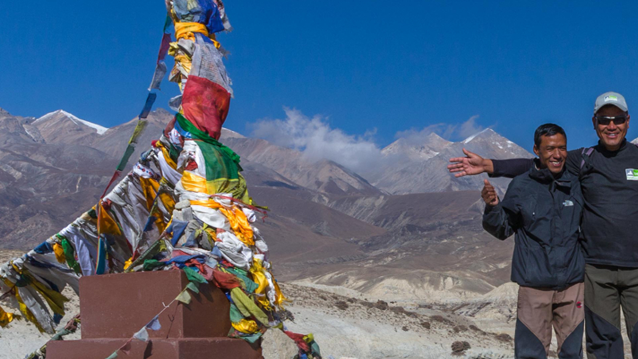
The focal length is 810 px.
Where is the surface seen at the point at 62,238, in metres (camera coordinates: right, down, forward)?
(-2.16, 0.50, 7.16)

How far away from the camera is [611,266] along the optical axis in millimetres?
4456

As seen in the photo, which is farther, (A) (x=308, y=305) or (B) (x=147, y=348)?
(A) (x=308, y=305)

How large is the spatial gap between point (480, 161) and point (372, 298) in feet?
106

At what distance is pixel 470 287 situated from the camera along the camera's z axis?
4866cm

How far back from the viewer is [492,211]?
180 inches

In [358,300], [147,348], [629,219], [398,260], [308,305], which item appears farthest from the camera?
[398,260]

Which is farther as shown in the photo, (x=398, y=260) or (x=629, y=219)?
(x=398, y=260)

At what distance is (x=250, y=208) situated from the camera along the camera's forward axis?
7.50 m

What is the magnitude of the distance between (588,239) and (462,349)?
32.1 feet

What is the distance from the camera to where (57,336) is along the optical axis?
7049 millimetres

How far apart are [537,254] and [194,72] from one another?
4.17 meters

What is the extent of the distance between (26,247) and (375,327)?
55.1 m

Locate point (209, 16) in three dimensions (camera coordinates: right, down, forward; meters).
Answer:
(-1.06, -1.60, 8.09)

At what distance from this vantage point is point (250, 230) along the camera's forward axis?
23.8 ft

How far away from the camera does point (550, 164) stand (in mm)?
4630

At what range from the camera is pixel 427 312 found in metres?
30.0

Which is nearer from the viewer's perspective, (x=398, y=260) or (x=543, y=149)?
(x=543, y=149)

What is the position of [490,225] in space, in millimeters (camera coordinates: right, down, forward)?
(1005, 273, 4653)

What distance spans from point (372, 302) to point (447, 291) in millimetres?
27868

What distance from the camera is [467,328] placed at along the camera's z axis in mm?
17936

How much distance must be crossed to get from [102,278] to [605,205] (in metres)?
4.09

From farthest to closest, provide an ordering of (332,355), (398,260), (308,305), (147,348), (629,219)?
(398,260)
(308,305)
(332,355)
(147,348)
(629,219)
